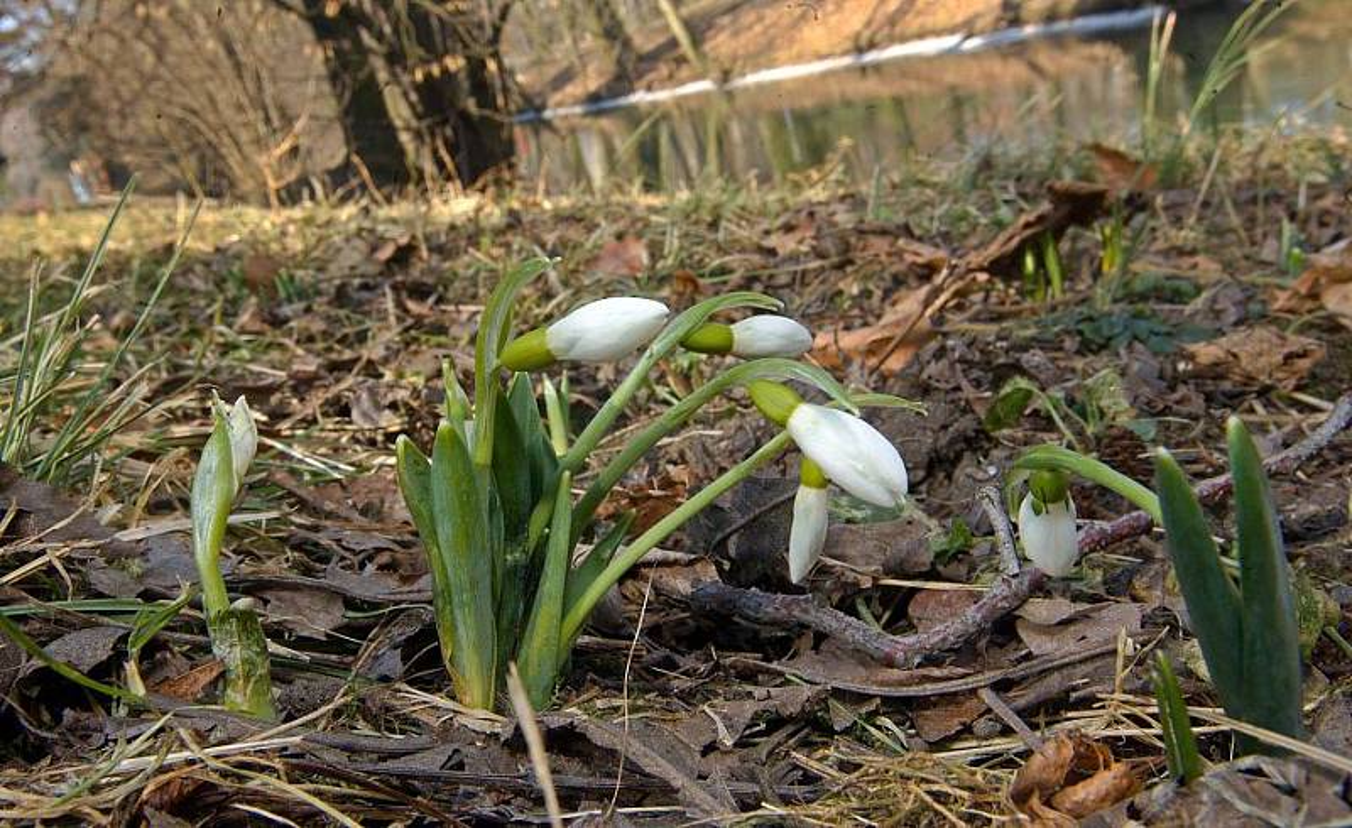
Comparing the green flower stalk at 208,543 with the narrow green leaf at 1263,597, the nearer to the camera is the narrow green leaf.
The distance from the camera to the curved flower stem at 685,414 comes out to 357 mm.
Pixel 1234,631 lies at roughly 312 mm from the camera.
From where the picture was taken, the snowdrop flower at 588,333 is about 346 mm away.
